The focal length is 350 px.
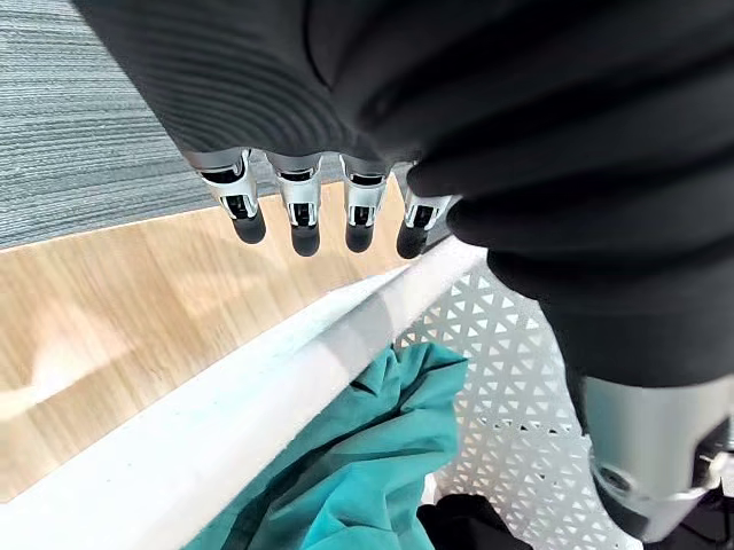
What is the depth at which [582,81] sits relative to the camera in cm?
4.0

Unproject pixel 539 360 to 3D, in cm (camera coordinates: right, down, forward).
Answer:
(10.3, 4.6, 21.4)

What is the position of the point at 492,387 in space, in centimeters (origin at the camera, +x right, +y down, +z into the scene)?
(8.2, 7.0, 23.8)

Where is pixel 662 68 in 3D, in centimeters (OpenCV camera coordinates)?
(3.1, -2.4, 3.7)

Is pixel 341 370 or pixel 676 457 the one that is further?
pixel 341 370

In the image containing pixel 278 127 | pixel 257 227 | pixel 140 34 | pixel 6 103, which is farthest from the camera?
pixel 6 103

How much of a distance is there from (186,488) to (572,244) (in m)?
0.07

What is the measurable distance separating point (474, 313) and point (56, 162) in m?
0.69

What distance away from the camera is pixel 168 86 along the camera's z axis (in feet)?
0.20

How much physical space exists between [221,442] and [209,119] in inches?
2.55

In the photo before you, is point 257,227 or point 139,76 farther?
point 257,227

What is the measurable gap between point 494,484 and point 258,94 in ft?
1.01

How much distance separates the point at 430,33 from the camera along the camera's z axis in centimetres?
4.2

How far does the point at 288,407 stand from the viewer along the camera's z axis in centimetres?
7.5

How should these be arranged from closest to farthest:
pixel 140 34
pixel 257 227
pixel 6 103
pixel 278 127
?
pixel 140 34, pixel 278 127, pixel 257 227, pixel 6 103

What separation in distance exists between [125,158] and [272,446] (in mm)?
732

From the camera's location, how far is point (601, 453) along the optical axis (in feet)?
0.21

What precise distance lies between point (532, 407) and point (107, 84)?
0.82 meters

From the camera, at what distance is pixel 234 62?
0.05 meters

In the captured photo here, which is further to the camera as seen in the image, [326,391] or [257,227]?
[257,227]

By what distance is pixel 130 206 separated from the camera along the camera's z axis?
0.60 meters

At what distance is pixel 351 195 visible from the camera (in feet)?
0.47

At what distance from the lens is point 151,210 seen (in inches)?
24.76
